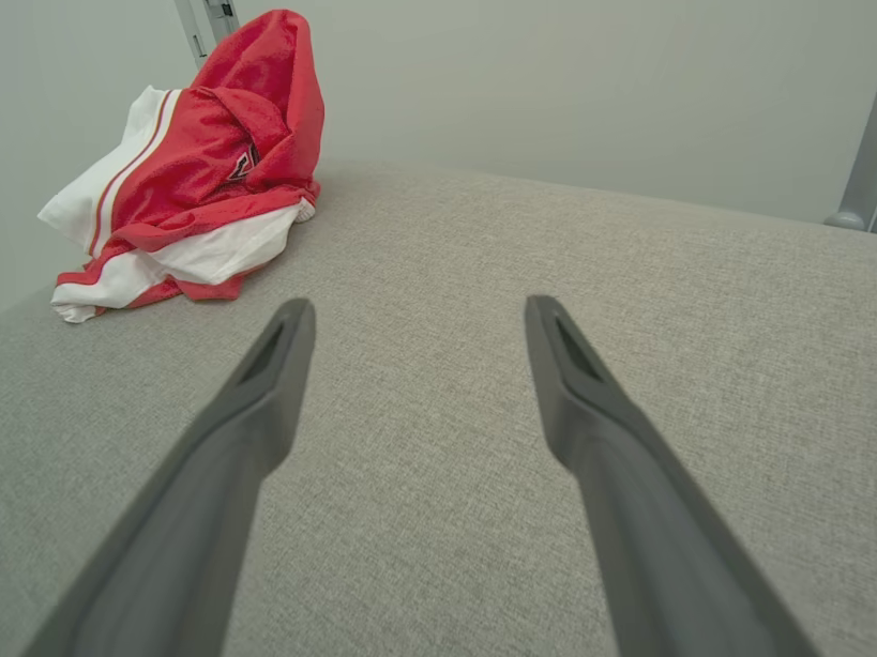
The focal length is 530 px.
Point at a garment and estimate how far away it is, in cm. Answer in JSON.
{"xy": [198, 170], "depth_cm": 38.6}
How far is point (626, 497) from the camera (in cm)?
6.8
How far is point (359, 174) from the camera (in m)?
0.54
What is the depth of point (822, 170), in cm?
57.0
